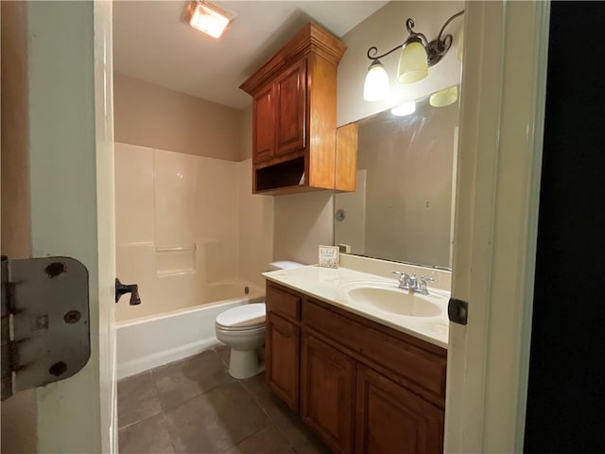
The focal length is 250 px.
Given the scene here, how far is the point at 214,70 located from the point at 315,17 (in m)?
0.98

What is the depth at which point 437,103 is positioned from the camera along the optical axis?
4.17ft

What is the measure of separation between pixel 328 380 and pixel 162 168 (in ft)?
7.59

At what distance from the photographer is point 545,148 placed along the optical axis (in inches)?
21.5

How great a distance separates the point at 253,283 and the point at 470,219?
7.93 feet

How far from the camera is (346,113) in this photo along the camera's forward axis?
5.47ft

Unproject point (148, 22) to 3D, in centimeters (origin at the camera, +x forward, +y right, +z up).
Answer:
(159, -96, 127)

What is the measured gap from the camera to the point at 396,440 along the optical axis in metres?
0.89

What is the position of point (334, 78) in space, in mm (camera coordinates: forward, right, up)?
(1685, 209, 978)

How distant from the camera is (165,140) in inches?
96.3

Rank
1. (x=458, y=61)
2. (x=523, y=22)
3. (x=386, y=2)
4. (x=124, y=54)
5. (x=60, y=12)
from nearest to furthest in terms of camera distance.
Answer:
(x=60, y=12), (x=523, y=22), (x=458, y=61), (x=386, y=2), (x=124, y=54)

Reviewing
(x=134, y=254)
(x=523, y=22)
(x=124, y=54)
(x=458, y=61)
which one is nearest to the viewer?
(x=523, y=22)

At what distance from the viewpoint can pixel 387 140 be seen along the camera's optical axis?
150 cm

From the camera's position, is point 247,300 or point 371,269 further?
point 247,300

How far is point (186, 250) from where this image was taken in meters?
2.64

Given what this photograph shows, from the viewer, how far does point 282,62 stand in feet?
5.67

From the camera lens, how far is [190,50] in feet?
6.07

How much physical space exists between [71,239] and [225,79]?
245 cm

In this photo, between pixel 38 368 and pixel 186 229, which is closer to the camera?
pixel 38 368

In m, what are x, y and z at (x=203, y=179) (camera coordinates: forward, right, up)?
(2.70, -1.05, 0.51)

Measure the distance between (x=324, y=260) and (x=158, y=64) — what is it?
2.03 metres

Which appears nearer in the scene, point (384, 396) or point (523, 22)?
point (523, 22)

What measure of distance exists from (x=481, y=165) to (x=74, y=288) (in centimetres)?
72
